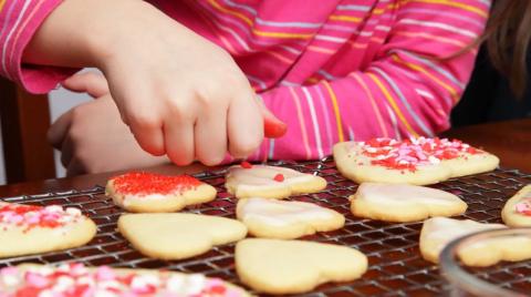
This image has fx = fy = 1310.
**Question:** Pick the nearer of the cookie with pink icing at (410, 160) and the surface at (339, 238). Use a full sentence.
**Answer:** Out of the cookie with pink icing at (410, 160) and the surface at (339, 238), closest to the camera is the surface at (339, 238).

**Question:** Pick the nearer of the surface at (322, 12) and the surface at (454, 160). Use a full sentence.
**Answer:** Out of the surface at (322, 12) and the surface at (454, 160), closest to the camera is the surface at (454, 160).

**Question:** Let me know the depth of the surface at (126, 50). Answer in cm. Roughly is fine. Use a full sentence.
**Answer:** The surface at (126, 50) has a depth from the camera of 71 cm.

